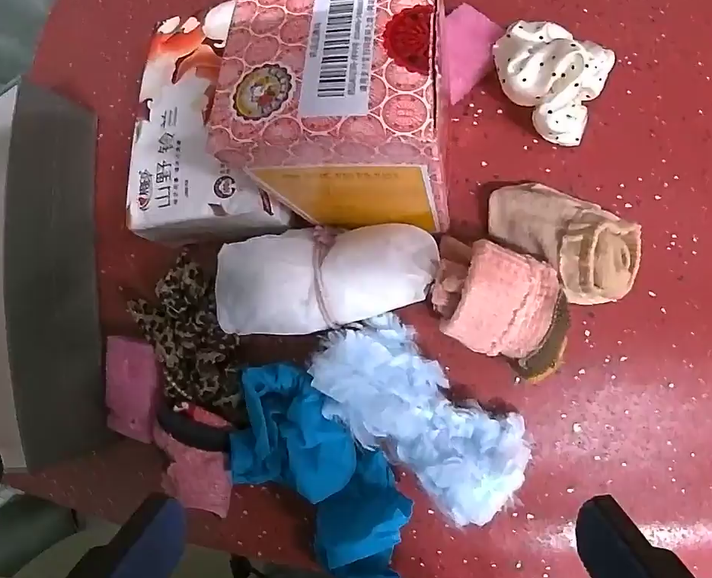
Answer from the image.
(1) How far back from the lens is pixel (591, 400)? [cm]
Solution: The depth is 25.0 centimeters.
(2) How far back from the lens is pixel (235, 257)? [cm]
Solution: The depth is 25.3 centimeters.
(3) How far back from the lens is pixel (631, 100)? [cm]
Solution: The depth is 25.7 centimeters.
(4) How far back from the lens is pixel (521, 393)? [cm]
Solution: The depth is 26.0 centimeters.
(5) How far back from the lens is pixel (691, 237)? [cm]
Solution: The depth is 24.2 centimeters.
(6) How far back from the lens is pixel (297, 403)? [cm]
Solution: The depth is 25.2 centimeters.
